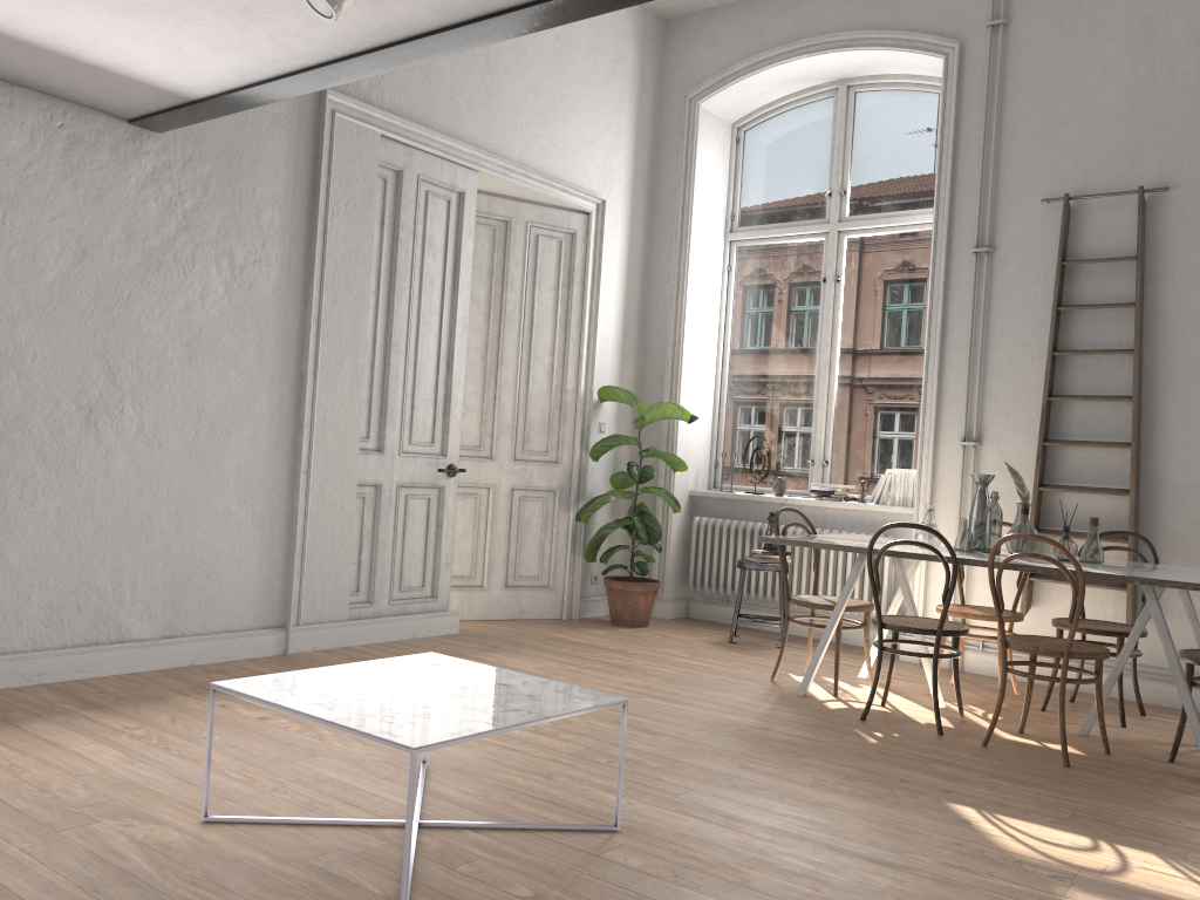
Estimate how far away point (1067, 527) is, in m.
4.797
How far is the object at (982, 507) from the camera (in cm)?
521.5
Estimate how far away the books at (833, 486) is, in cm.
713.0
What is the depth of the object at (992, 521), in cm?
506.6
